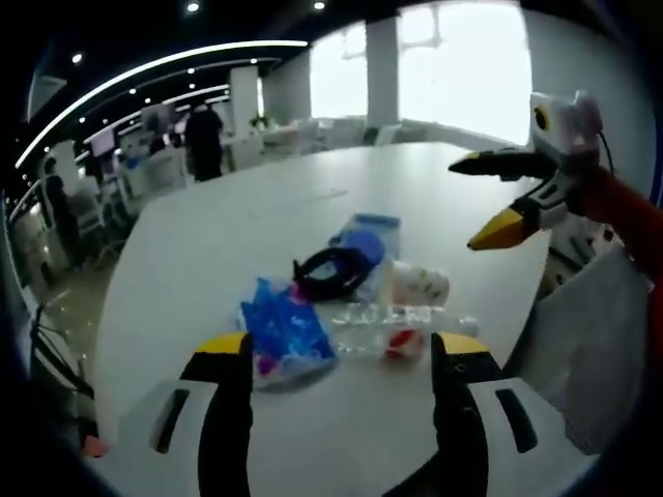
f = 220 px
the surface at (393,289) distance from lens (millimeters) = 252
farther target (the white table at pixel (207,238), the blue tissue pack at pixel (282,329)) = white table
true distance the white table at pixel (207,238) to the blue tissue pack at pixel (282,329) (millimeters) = 367
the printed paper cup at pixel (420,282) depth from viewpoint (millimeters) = 257
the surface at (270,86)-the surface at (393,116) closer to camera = surface at (393,116)
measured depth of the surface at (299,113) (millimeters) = 4379
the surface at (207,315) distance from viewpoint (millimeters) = 278
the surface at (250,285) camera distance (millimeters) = 337
